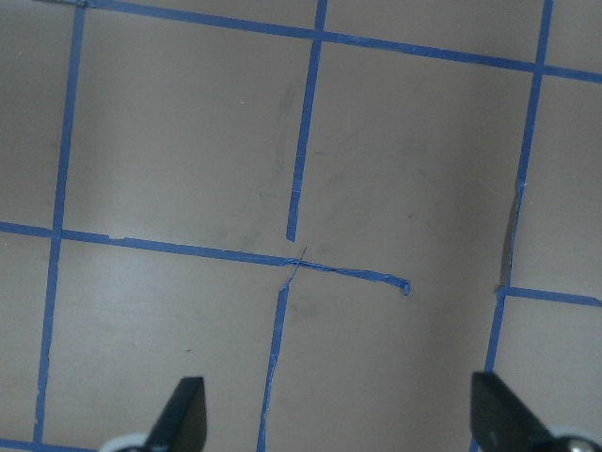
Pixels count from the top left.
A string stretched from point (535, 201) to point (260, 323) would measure 32.6 cm.
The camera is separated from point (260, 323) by 47.4 cm.
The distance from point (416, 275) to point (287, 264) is 14.0 cm.
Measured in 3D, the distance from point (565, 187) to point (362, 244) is 22.8 cm.
